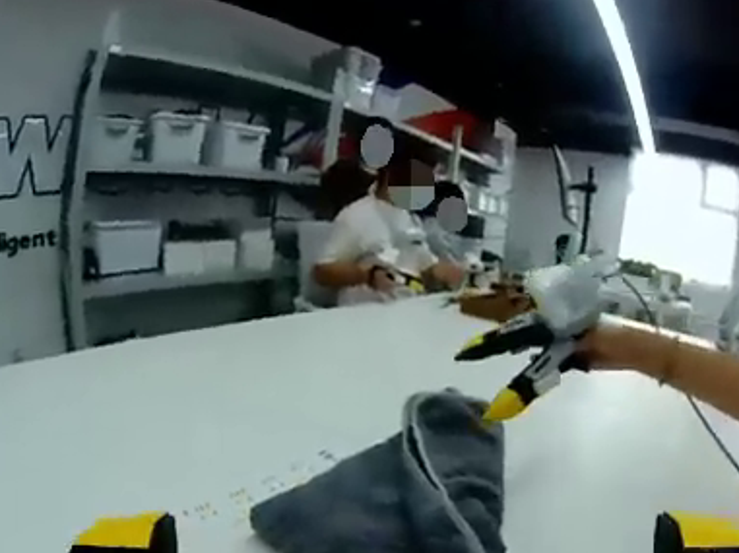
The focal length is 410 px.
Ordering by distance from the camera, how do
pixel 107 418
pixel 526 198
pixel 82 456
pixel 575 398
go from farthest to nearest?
pixel 526 198 > pixel 575 398 > pixel 107 418 > pixel 82 456

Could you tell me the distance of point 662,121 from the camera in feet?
13.257

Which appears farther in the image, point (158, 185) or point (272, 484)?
point (158, 185)

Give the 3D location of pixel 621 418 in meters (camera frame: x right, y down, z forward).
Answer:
(0.436, 0.234, 0.583)

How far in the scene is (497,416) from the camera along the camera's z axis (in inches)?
15.23

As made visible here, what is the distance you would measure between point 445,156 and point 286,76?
178.1 centimetres

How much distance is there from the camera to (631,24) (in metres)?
2.449

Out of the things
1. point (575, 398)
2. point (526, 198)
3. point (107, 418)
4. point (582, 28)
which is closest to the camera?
point (107, 418)

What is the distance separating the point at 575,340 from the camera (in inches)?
16.15

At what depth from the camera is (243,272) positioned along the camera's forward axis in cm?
229.3

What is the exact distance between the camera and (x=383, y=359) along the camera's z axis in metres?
0.818

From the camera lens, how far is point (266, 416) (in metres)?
0.541

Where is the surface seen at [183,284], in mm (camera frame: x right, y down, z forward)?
(-988, 13, 2026)

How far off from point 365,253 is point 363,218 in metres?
0.149

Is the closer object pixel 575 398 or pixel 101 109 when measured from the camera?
pixel 575 398

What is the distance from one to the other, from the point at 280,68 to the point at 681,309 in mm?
3640

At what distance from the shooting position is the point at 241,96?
243.7 cm

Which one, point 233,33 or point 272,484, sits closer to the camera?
point 272,484

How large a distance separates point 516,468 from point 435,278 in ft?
4.386

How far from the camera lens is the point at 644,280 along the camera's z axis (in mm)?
3197

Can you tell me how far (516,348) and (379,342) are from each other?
49.4cm

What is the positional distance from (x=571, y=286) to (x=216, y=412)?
486 mm

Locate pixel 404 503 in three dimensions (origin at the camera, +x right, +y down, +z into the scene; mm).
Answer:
(27, 194, 313)
